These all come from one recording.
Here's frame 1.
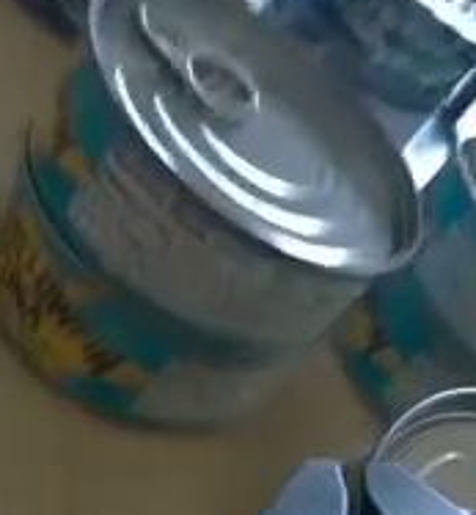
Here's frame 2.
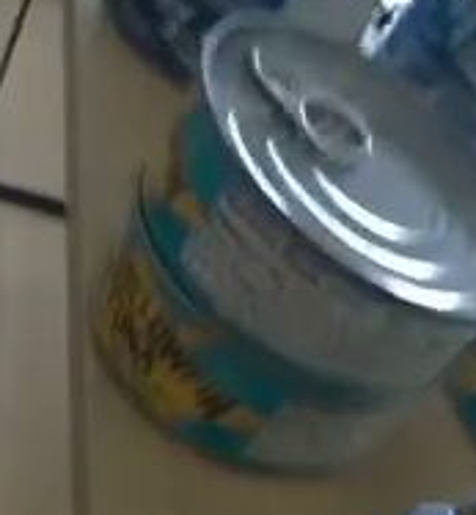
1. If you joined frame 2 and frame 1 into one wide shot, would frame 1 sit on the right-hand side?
yes
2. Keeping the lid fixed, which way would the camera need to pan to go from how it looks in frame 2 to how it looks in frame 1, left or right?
right
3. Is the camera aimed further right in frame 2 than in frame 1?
no
